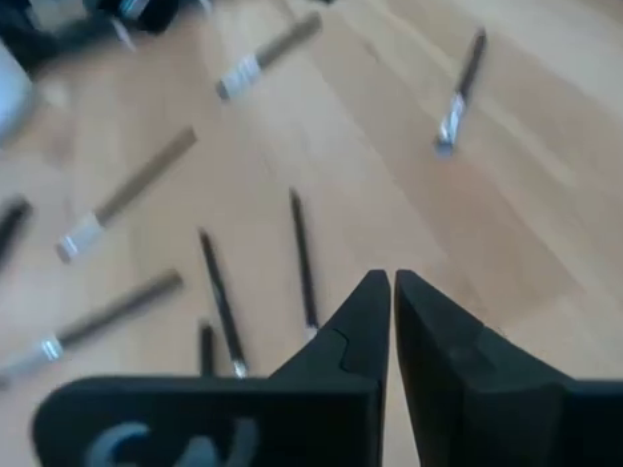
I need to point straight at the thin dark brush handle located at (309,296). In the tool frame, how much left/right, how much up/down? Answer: Left 3.4 centimetres and down 6.9 centimetres
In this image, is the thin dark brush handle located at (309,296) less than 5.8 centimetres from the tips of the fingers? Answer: No
